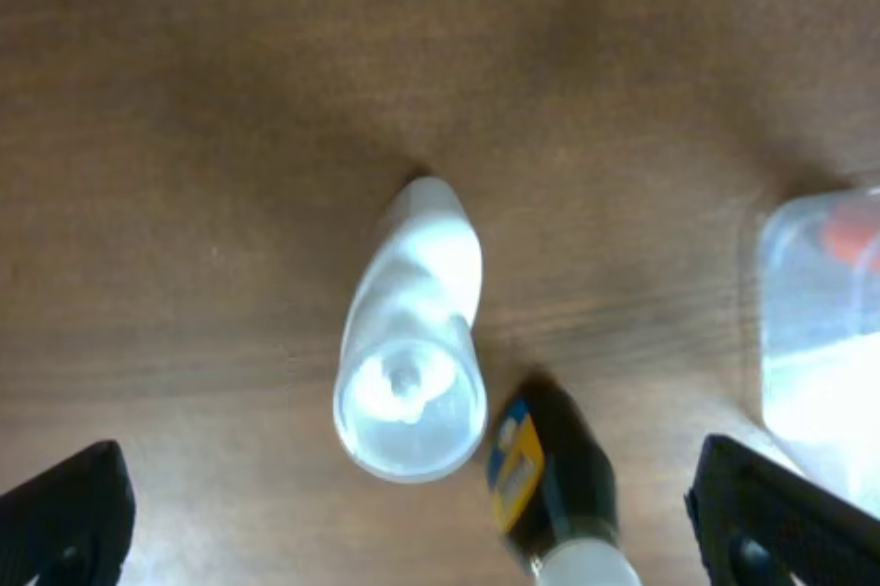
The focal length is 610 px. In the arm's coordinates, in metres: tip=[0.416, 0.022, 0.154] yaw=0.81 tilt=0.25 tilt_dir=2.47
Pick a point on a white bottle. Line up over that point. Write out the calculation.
White bottle: at (409, 397)
Where the gripper would land: (415, 412)
Gap right in the image ~ -0.001 m
Gap up in the image ~ 0.002 m
Image right, in the arm's axes = (cos(yaw), sin(yaw)) = (cos(0.81), sin(0.81)) = (0.689, 0.724)
Image up, in the arm's axes = (-sin(yaw), cos(yaw)) = (-0.724, 0.689)
Move = gap right * image right + gap up * image up = -0.001 * (0.689, 0.724) + 0.002 * (-0.724, 0.689) = (-0.002, 0.001) m
New position = tip + move = (0.416, 0.022) + (-0.002, 0.001) = (0.414, 0.023) m
Length of the move = sqrt((-0.002)**2 + 0.001**2) = 0.002 m
Already lined up (within 0.02 m)? 0.002 < 0.02, so yes
